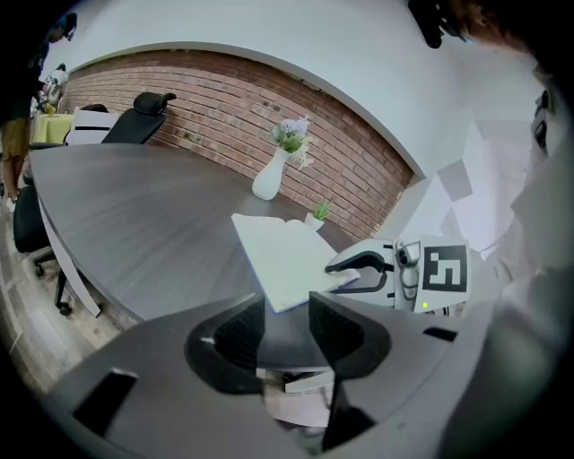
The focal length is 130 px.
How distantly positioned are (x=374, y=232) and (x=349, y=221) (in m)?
0.272

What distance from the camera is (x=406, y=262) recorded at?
13.3 centimetres

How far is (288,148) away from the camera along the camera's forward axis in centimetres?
43.9

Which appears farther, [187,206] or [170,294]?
[187,206]

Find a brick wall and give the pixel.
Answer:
[224, 108]

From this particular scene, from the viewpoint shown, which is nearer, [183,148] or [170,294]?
[170,294]

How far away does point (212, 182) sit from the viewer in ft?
1.305

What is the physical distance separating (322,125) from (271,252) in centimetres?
83.4

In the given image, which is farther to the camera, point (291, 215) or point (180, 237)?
point (291, 215)

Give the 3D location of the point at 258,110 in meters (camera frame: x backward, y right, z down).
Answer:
(-0.628, -0.169, -0.687)

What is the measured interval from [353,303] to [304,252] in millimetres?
215

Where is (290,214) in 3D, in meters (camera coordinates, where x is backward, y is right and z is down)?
(-0.528, 0.009, -0.056)

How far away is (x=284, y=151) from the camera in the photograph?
1.501ft

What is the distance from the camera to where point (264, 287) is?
0.158m

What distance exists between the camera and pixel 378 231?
0.974 meters

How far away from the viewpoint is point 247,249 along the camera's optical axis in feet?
0.672

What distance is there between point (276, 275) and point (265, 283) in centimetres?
2.5

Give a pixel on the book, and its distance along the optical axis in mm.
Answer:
(287, 256), 238 mm

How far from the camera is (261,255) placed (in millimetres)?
210
